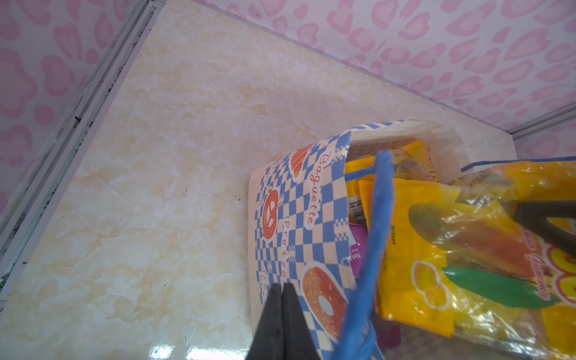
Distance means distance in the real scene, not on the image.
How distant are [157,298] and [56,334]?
0.121 m

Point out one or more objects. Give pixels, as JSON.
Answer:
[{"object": "blue cord handle", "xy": [379, 218]}]

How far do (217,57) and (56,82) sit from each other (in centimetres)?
29.3

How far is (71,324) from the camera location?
0.901 feet

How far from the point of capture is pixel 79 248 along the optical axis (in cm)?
30.0

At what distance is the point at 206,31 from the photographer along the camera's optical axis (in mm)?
472

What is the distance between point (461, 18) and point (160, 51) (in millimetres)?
674

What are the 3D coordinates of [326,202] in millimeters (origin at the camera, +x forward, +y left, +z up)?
(169, -38, -18)

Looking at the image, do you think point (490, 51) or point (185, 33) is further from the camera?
point (490, 51)

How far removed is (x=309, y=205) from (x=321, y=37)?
20.82 inches

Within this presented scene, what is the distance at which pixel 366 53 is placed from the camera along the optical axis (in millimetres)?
564

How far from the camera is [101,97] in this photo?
1.247 feet

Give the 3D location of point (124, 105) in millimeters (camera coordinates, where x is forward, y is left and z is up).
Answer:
(376, 292, 129)

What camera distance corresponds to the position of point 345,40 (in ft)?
1.778

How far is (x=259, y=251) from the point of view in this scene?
1.005ft

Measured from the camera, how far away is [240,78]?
46.0cm

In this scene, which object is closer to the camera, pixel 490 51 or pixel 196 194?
pixel 196 194
